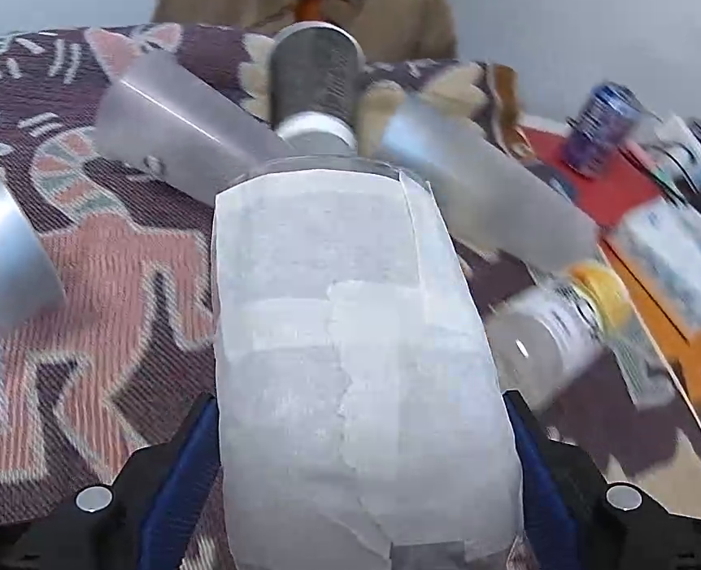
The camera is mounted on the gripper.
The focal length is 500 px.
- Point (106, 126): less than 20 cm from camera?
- no
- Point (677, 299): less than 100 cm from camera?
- yes
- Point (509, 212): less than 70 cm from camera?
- yes
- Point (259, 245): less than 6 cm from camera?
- no
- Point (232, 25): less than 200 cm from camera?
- yes
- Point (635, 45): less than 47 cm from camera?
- no
